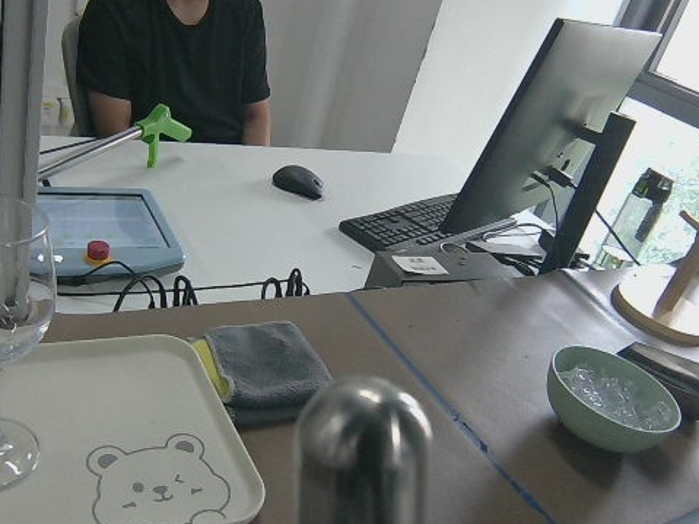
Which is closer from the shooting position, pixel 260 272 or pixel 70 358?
pixel 70 358

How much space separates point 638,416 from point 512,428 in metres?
0.14

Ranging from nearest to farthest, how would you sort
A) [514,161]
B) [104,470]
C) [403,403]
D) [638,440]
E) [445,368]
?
[403,403] → [104,470] → [638,440] → [445,368] → [514,161]

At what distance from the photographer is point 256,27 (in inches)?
67.49

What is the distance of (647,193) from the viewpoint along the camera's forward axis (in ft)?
4.20

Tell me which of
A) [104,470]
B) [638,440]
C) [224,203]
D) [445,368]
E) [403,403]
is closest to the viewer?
[403,403]

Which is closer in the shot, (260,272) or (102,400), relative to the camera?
(102,400)

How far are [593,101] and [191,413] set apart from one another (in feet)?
2.77

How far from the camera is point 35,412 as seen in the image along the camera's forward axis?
52.5cm

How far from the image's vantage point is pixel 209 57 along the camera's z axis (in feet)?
5.45

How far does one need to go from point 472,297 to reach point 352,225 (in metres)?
0.37

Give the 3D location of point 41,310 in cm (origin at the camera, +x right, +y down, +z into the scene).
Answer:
(-19.0, 3.0, 40.9)

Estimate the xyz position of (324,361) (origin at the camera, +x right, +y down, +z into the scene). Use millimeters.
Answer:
(-26, 102, 697)

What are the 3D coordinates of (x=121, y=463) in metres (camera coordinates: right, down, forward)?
(-0.173, 0.154, 0.505)

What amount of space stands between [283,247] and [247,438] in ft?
1.86

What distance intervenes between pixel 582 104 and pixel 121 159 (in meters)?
0.79

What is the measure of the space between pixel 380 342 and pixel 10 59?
0.46 meters

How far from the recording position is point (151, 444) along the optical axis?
52.9 centimetres

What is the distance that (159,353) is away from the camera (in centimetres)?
62.6

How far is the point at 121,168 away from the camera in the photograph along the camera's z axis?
118.8cm

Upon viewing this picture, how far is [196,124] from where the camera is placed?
1.71 m

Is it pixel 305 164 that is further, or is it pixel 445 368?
pixel 305 164

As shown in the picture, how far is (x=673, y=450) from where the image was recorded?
0.74m
